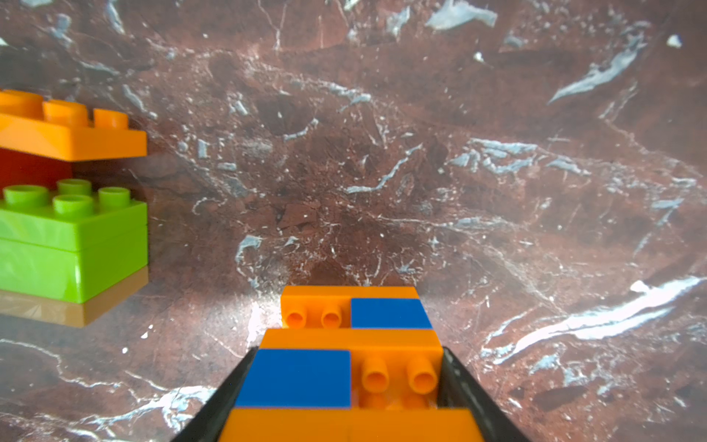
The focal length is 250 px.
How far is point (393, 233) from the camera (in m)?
0.116
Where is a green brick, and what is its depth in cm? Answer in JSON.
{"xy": [70, 220], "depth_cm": 8.3}
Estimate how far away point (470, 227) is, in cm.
11.5
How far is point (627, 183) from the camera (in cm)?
11.0
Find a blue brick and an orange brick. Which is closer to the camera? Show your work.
Blue brick: at (293, 378), depth ≈ 7.4 cm
Orange brick: at (315, 306), depth ≈ 11.3 cm
Comparison: 7.4 < 11.3
Answer: blue brick
